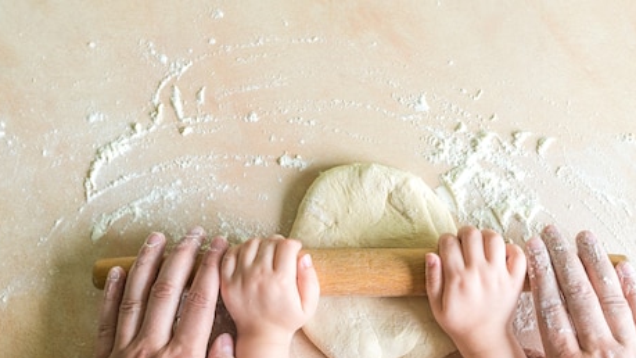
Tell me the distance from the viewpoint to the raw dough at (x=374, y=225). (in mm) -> 658 mm.
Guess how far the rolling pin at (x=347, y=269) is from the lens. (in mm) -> 623 mm.
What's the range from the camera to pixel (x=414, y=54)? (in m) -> 0.697 m.
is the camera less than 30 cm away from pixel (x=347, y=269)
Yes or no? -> No.
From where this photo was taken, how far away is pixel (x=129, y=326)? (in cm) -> 63.4 cm.
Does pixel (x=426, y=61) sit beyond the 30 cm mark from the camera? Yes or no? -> Yes.
